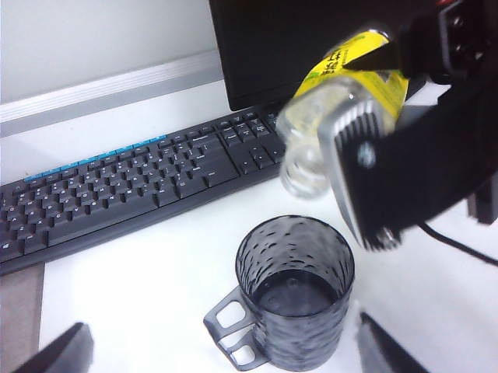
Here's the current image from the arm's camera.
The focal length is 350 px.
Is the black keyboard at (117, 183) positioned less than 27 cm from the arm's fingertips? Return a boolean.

false

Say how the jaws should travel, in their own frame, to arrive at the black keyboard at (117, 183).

15.6 cm left; 11.8 cm down; 30.0 cm forward

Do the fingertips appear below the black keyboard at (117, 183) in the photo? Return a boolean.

true

